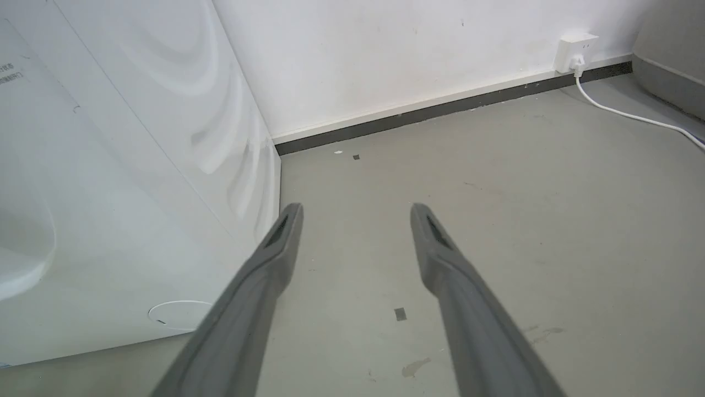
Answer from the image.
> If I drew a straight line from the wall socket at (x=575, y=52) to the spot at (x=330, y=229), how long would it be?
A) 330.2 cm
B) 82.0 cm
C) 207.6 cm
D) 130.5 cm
B
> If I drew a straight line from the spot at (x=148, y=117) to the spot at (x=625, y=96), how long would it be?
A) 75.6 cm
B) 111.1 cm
B
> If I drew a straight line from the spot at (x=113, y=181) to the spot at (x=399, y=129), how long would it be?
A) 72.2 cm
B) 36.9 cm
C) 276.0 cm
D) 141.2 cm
A
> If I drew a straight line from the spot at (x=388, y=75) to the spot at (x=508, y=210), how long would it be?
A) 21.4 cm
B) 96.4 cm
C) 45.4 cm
C
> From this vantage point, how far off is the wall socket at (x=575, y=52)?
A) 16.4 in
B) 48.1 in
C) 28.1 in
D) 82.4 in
C
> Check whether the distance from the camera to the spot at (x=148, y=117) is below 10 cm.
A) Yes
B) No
B
